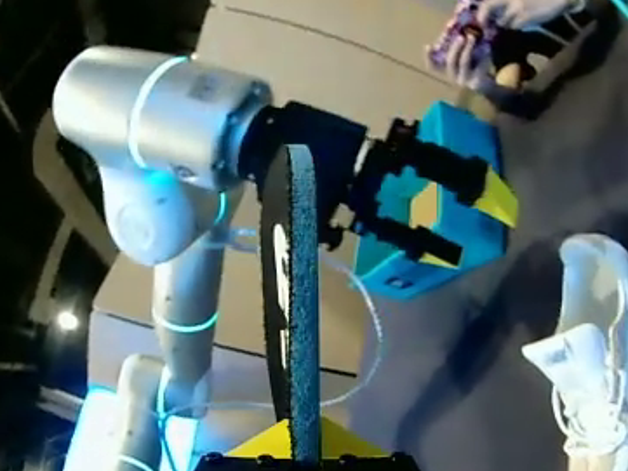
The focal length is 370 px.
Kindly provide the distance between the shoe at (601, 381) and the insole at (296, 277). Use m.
Around 0.297 meters
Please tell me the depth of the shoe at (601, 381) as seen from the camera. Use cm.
Around 21.8 centimeters
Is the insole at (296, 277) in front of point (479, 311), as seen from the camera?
Yes
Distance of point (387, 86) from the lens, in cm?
Around 225.4 centimeters
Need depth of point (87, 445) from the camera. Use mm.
Around 1347 millimeters
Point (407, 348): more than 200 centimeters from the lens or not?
No
